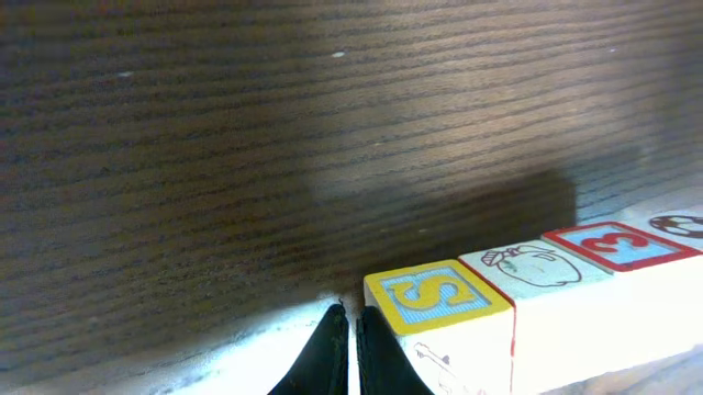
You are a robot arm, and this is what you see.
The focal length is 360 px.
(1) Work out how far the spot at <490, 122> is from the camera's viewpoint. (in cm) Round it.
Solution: About 12 cm
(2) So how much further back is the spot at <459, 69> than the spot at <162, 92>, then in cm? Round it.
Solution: About 3 cm
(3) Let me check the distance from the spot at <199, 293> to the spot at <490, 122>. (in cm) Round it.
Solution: About 10 cm
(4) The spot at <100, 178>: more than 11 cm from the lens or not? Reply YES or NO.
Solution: NO
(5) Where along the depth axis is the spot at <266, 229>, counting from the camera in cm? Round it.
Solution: About 10 cm
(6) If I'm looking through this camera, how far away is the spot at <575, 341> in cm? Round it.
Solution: About 10 cm
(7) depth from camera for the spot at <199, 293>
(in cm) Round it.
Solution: About 9 cm
